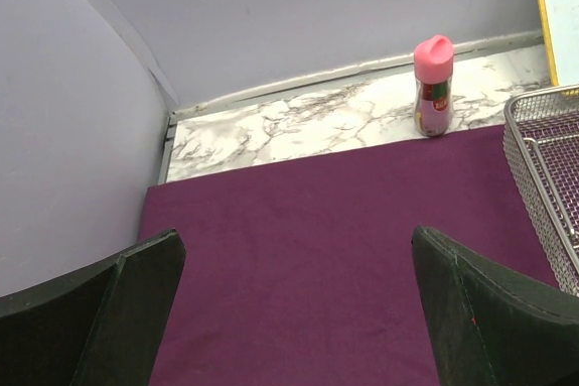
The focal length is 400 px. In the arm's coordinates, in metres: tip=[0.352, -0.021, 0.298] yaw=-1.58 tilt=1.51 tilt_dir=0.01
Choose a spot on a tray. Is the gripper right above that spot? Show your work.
Tray: at (568, 135)
Spot straight below the gripper: (371, 379)
Error right in the picture ≈ 0.257 m
Error up in the picture ≈ 0.248 m
Picture right, in the arm's axes = (cos(yaw), sin(yaw)) = (cos(-1.58), sin(-1.58)) = (-0.009, -1.000)
Picture up, in the arm's axes = (-sin(yaw), cos(yaw)) = (1.000, -0.009)
Move = error right × picture right + error up × picture up = 0.257 × (-0.009, -1.000) + 0.248 × (1.000, -0.009) = (0.246, -0.259) m
Target = tip + move = (0.352, -0.021) + (0.246, -0.259) = (0.598, -0.280) m
Distance to move = √(0.246² + (-0.259)²) = 0.357 m
Lined up (within 0.02 m)? 0.357 ≥ 0.02, so no
